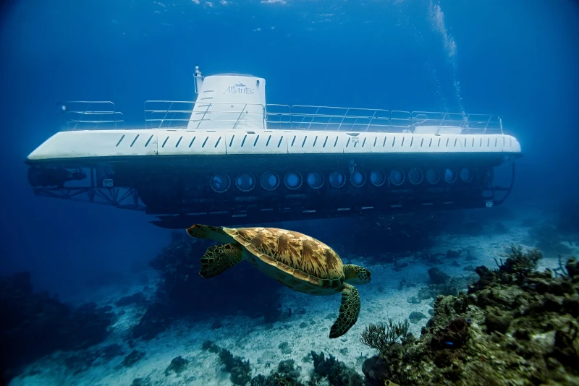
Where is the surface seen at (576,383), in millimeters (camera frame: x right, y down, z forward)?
(1953, 1298, 1478)

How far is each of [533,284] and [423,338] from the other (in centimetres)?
148

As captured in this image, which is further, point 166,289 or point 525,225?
point 525,225

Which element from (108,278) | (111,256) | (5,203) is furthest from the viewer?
(5,203)

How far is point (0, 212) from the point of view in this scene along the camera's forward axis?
255ft

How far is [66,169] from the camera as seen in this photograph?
7.48m

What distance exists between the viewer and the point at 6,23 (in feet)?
96.8

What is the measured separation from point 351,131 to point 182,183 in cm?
655

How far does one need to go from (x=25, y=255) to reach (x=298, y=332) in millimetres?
81585

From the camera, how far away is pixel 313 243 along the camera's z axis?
374 cm

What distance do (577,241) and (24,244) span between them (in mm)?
111526

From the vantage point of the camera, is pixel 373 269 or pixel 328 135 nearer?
pixel 328 135

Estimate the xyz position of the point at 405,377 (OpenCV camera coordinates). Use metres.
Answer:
(1.25, 1.98, 2.33)

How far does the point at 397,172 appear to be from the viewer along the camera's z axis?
927 centimetres

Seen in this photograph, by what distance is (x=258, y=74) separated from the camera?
216 ft

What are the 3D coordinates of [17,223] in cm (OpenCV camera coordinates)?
(-9864, 1116, 7881)

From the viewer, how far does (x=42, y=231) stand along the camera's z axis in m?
75.1

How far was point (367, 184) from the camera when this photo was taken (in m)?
8.91

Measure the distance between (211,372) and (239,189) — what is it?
540cm

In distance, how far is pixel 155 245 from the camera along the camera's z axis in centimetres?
4647

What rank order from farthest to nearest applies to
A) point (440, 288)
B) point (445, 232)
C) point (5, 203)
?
point (5, 203) → point (445, 232) → point (440, 288)

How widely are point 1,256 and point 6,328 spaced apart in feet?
240

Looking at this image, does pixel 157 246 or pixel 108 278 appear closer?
pixel 108 278
